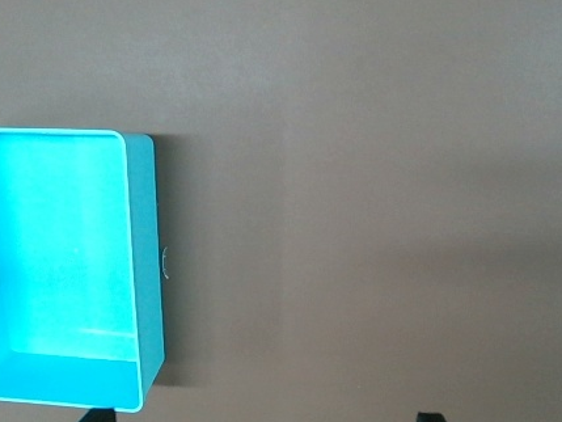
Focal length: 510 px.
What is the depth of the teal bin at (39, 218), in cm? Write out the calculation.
Real size ~ 33.1 cm
Edge pixels: (30, 129), (41, 402)
Size in the image = sqrt((41 - 30)**2 + (402 - 129)**2) = 273 px
Distance from the camera = focal length * real size / size in the image = 510 * 33.1 / 273 = 61.8 cm
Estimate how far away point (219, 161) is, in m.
0.604
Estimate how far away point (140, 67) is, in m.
0.584
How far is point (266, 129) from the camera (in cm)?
58.9
